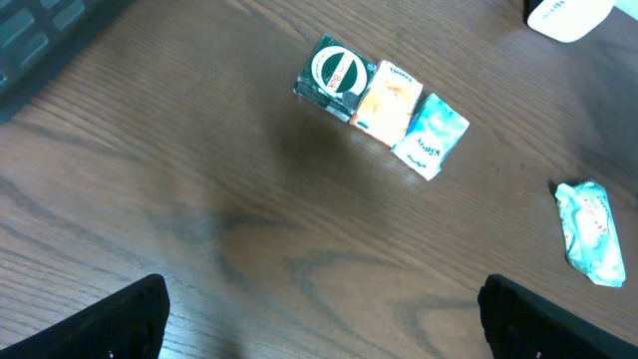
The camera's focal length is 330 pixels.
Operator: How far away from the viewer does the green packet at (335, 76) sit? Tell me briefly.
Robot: Around 30.6 cm.
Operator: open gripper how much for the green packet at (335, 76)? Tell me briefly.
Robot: 6.0 cm or so.
